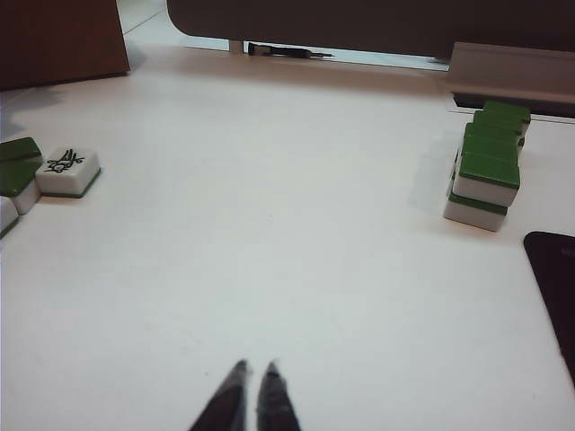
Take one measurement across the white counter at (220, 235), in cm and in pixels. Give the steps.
Real size ≈ 38.7 cm
Opposite edges: (9, 235), (522, 235)
Size in the image = 522 − 9 = 513 px
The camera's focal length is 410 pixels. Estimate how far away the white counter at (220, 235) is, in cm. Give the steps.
Distance from the camera = focal length × real size / size in the image = 410 × 38.7 / 513 = 30.9 cm
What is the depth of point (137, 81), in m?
0.54
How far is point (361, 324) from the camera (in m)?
0.25
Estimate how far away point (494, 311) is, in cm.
26.3
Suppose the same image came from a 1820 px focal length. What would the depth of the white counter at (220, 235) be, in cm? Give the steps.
Distance from the camera = focal length × real size / size in the image = 1820 × 38.7 / 513 = 137.3 cm
